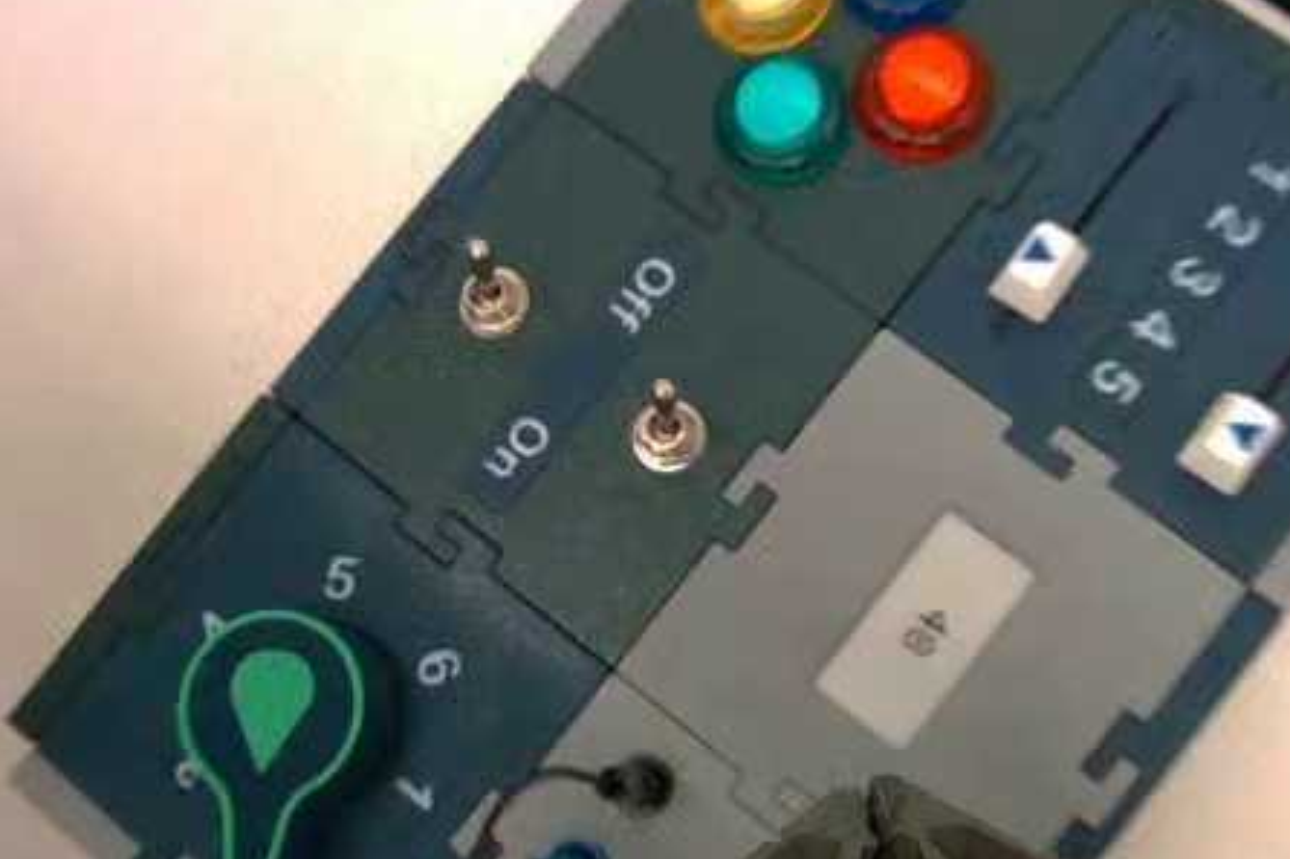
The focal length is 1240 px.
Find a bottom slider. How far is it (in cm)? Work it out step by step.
Position in the image: (1236, 443)
Opposite edges: (1203, 480), (1259, 403)
Span in pixels = √((1259 - 1203)² + (480 - 403)²) = 95 px
Actual span ≈ 1.9 cm
Depth = focal length · actual span / span in pixels = 1240 · 1.9 / 95 = 24.8 cm
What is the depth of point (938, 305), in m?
0.279
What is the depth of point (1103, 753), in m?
0.263
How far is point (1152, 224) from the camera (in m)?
0.277
